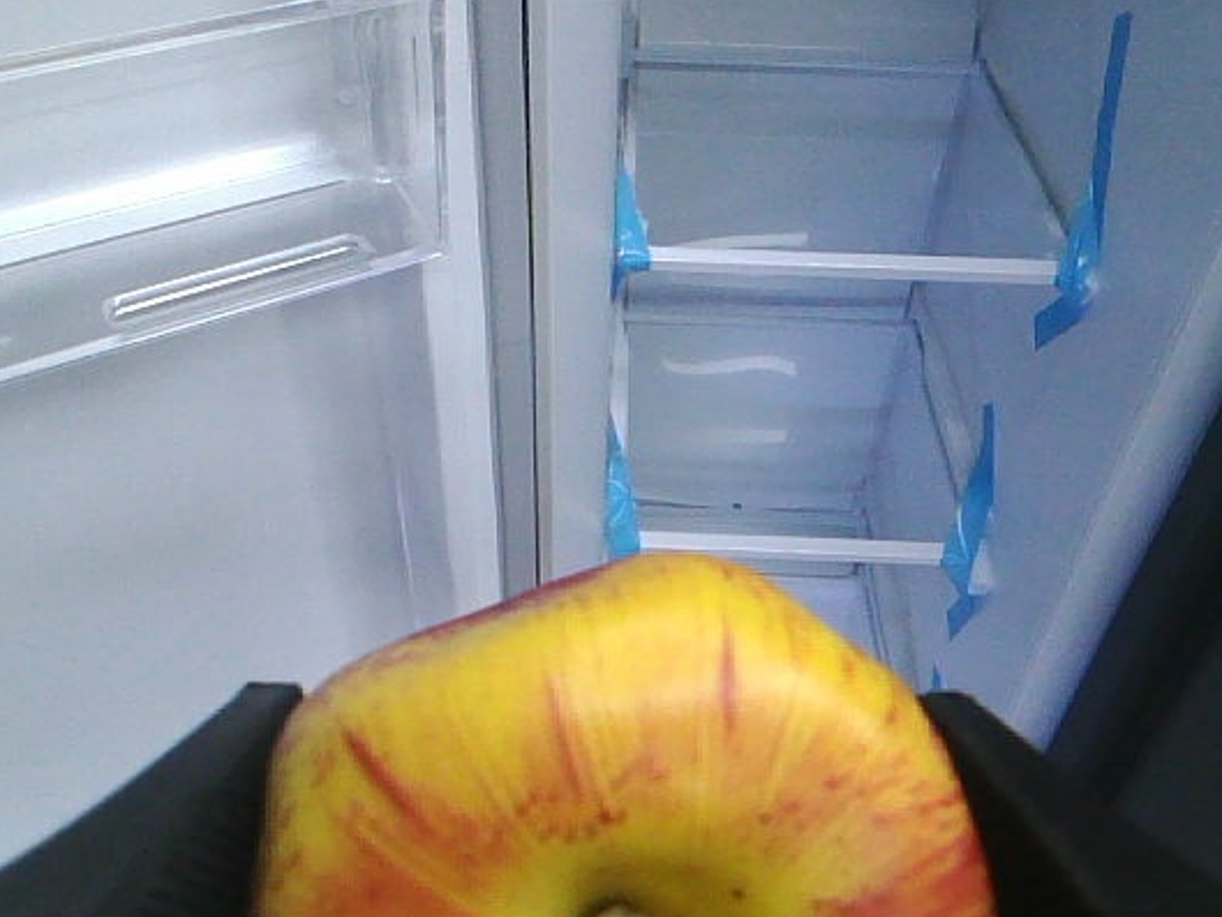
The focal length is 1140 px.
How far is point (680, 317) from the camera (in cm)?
113.4
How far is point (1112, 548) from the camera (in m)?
0.704
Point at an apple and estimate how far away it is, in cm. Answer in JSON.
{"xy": [624, 823], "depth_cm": 8.8}
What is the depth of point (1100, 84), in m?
0.722
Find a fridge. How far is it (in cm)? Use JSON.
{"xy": [969, 336], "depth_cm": 95.5}
